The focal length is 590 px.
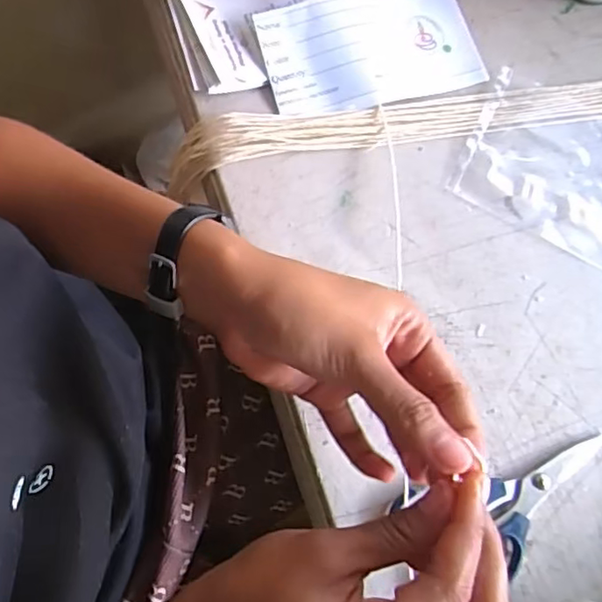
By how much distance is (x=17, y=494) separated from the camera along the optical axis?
10.21 inches

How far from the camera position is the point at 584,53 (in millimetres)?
513

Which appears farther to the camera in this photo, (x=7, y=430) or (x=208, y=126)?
(x=208, y=126)

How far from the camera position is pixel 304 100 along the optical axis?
1.487ft

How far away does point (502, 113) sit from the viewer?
0.482 metres

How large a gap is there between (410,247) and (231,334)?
0.706 ft

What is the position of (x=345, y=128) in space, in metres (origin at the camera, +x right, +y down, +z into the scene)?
(0.032, -0.130, 0.452)

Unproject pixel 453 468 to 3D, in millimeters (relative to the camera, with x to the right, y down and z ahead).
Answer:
(58, 66, 240)

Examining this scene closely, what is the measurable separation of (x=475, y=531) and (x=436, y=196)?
0.935 ft

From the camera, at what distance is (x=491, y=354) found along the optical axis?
446 millimetres

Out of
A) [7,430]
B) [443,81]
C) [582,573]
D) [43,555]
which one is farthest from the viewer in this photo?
[443,81]

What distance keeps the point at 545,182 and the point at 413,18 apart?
0.166 m

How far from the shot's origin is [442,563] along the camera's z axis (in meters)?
0.228

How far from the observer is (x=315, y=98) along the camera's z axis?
454 millimetres

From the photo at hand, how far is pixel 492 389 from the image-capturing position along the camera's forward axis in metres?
0.440

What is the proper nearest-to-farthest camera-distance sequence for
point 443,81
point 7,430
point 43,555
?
point 7,430
point 43,555
point 443,81

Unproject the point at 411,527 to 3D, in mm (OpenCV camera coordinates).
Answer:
(43, 91, 244)

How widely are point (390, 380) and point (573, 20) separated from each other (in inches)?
16.65

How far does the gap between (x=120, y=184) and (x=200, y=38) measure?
0.197 m

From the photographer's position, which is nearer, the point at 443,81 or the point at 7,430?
the point at 7,430

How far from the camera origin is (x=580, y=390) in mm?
453

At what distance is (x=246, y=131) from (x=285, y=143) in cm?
3.0
